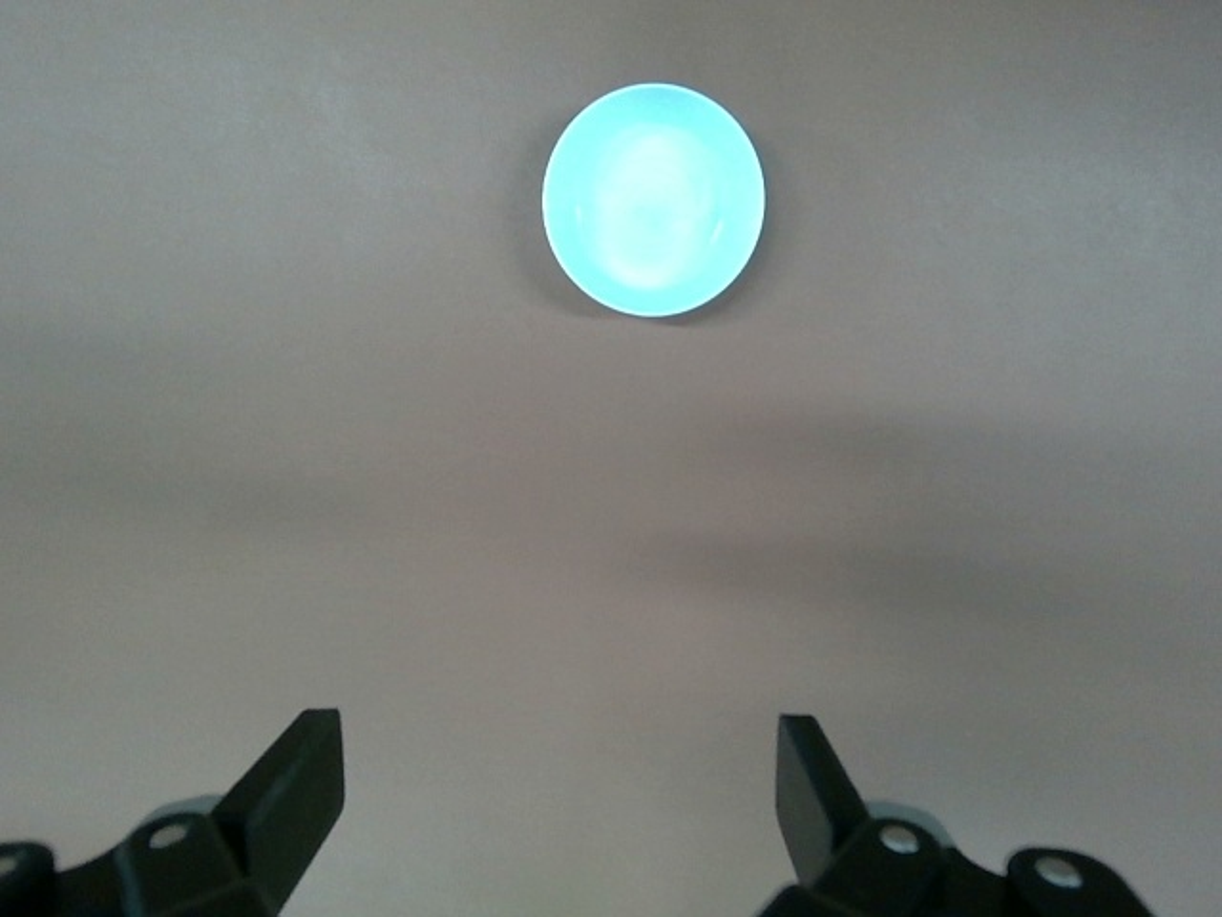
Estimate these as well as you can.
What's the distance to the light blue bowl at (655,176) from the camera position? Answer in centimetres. 43 centimetres
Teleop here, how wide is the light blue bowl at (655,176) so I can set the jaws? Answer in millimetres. 122 millimetres
